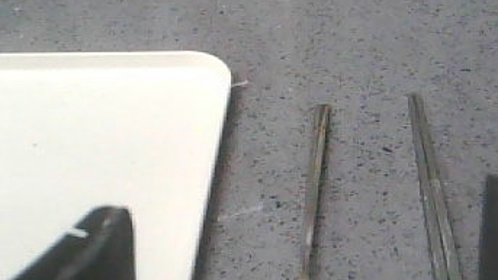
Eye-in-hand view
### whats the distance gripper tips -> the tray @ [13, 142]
roughly 35.4cm

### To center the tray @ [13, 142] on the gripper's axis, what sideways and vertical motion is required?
17.3cm left, 12.6cm down

